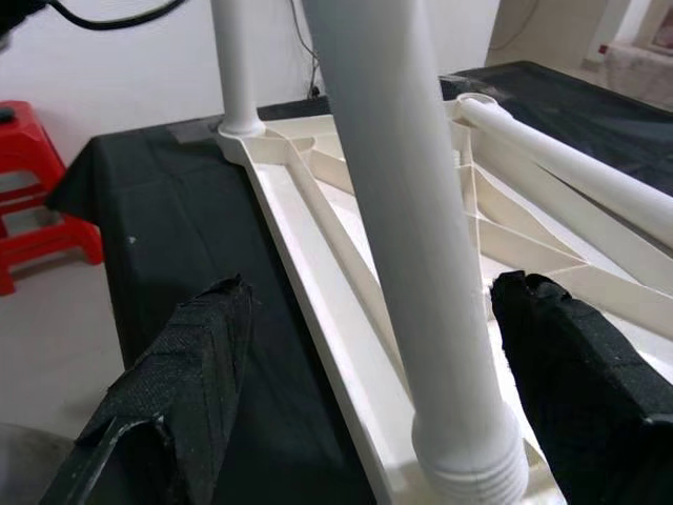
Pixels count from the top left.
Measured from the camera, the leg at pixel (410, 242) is 129 millimeters away.
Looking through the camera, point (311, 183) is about 420 millimeters away.
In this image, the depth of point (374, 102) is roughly 114 millimeters.
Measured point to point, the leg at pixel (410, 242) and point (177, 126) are 501 millimeters apart.
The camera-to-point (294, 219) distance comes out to 394 millimeters.
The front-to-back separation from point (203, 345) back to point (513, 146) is 398 millimeters.
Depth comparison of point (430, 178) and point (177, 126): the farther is point (177, 126).
